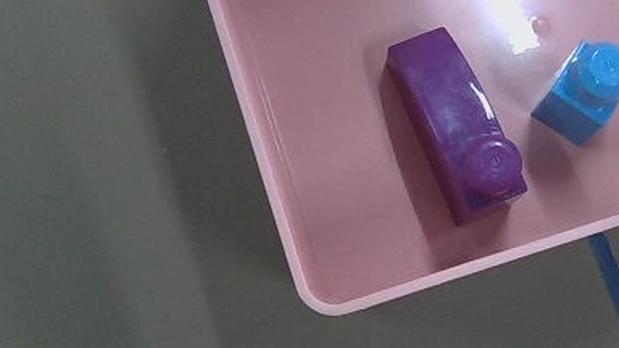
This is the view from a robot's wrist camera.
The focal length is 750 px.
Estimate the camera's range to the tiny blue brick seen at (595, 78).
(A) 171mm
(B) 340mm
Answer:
B
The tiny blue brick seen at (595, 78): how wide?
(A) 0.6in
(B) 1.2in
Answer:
B
